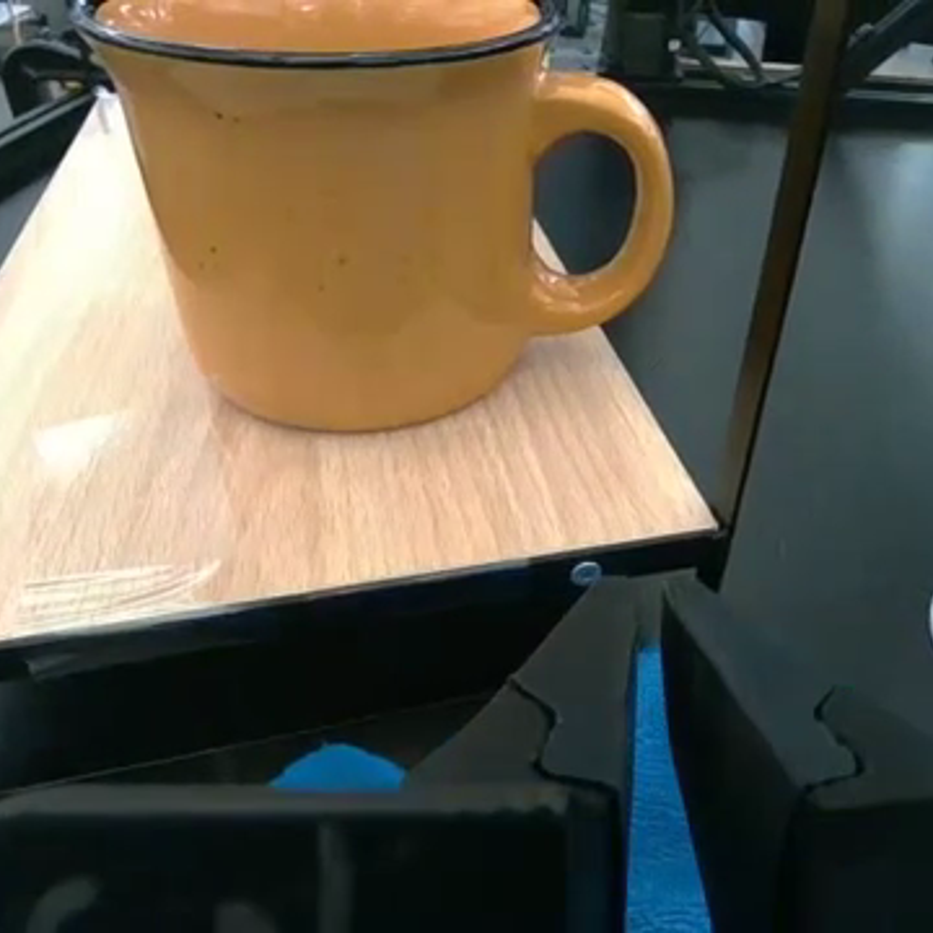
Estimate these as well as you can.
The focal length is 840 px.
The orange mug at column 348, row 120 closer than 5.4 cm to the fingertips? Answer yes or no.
No
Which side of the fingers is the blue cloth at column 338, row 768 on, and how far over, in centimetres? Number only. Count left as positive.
+5.9
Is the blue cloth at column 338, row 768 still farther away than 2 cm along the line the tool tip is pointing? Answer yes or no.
Yes
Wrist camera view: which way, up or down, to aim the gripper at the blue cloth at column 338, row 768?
down
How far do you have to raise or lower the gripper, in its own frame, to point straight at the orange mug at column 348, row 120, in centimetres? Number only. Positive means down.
-6.5
